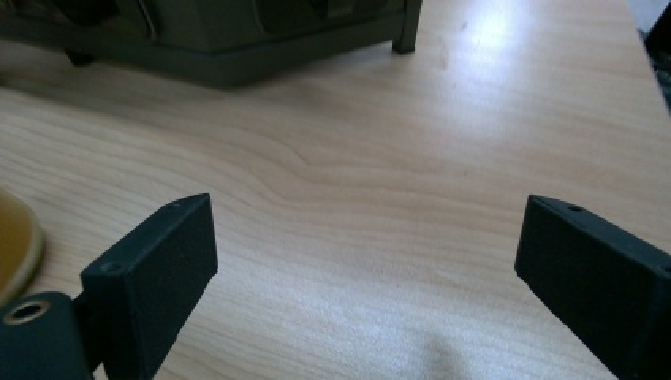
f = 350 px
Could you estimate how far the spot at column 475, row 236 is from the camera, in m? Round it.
0.15 m
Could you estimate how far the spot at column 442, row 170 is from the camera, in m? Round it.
0.18 m
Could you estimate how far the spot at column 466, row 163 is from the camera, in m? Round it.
0.19 m
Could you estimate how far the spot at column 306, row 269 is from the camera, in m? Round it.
0.14 m
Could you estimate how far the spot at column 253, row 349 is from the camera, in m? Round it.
0.12 m
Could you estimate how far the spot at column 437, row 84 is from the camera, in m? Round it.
0.23 m
